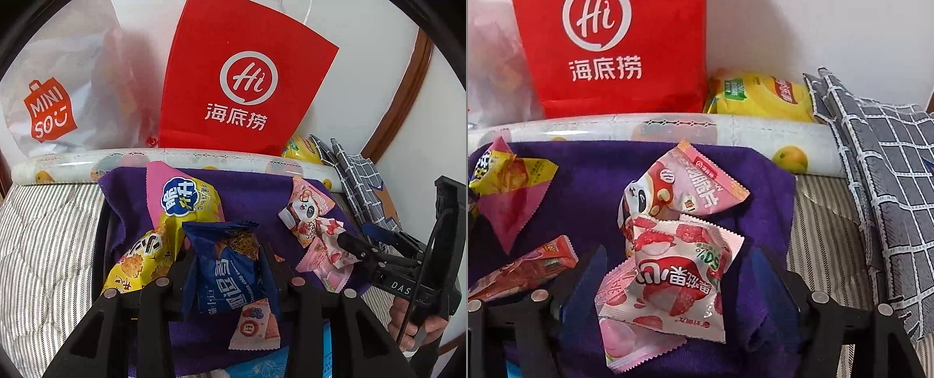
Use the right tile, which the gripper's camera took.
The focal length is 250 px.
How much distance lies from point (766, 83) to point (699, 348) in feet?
1.003

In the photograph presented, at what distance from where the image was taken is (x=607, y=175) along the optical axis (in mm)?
228

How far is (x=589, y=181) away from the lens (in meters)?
0.224

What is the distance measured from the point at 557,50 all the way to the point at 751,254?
0.292 metres

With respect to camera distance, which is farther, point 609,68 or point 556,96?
point 556,96

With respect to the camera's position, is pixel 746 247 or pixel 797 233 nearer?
pixel 746 247

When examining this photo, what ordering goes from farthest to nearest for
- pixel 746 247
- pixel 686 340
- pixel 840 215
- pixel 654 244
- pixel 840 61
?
1. pixel 840 61
2. pixel 840 215
3. pixel 746 247
4. pixel 654 244
5. pixel 686 340

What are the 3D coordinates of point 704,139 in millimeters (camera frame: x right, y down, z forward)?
(4, -47, 230)

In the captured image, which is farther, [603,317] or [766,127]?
[766,127]

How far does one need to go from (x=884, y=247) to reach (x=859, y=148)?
0.088 m

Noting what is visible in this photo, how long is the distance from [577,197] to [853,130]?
0.877ft

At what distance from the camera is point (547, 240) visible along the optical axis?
0.582 ft

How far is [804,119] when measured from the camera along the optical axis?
0.909ft

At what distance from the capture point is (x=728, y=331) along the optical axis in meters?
0.125

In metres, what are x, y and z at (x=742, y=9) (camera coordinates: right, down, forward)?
(0.063, -0.243, 0.266)

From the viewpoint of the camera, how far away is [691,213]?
171mm

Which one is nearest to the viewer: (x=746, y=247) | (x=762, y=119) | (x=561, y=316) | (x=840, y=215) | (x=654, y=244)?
(x=561, y=316)

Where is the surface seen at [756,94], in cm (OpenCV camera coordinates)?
(6.9, -11.6, 28.1)

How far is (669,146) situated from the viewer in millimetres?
225

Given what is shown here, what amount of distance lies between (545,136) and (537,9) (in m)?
0.157

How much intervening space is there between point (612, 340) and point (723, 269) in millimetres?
80

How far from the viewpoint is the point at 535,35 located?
19.7 cm

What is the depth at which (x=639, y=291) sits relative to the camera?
0.120 m
